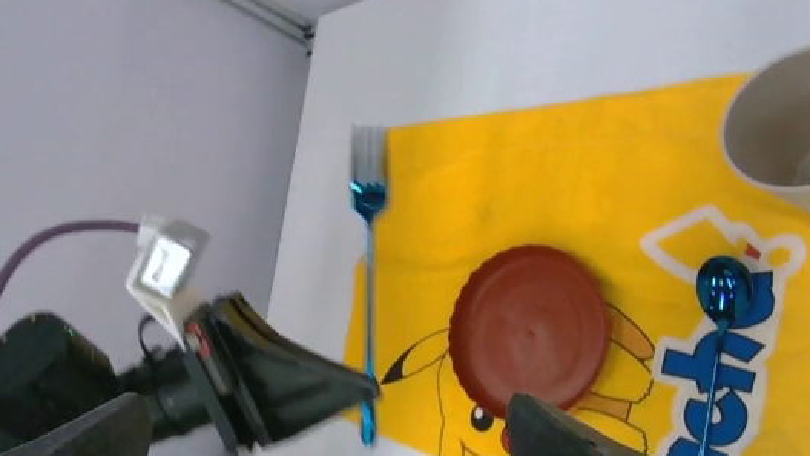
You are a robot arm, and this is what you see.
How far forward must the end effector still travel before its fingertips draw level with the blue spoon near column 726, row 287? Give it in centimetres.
about 22.8 centimeters

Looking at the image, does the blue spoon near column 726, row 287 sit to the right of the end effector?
yep

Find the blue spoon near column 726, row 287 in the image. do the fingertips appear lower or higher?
lower

